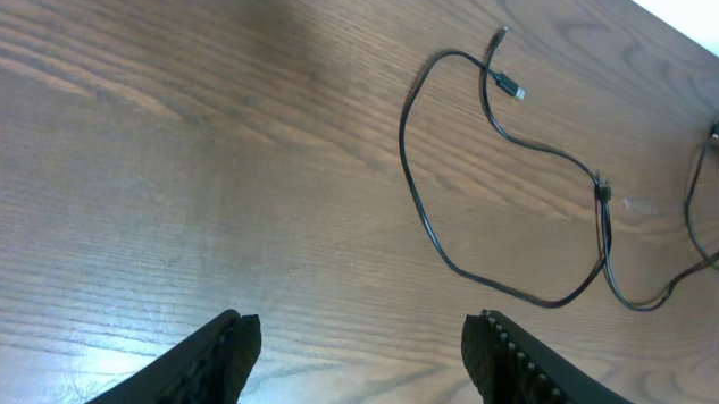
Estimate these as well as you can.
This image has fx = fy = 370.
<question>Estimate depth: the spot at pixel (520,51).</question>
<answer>0.442m</answer>
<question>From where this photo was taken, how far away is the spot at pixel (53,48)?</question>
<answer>0.260m</answer>
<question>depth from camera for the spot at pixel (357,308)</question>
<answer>0.340m</answer>
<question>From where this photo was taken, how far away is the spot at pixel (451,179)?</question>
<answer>0.390m</answer>
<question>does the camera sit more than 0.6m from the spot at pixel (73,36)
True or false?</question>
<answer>false</answer>
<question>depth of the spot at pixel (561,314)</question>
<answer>0.445m</answer>
